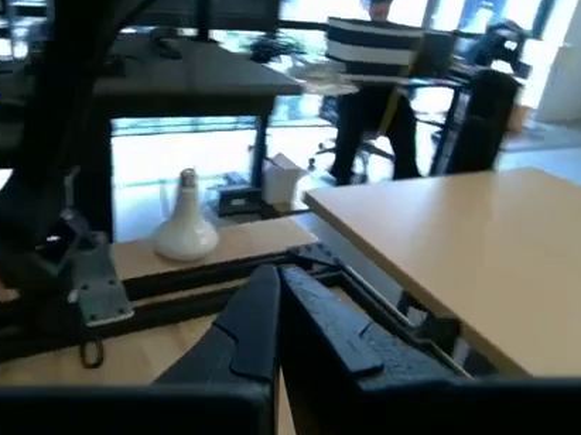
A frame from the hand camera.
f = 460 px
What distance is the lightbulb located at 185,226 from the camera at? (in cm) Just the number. 62.4
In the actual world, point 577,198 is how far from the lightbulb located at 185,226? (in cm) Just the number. 96.0
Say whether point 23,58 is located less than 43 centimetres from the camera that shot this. Nope.
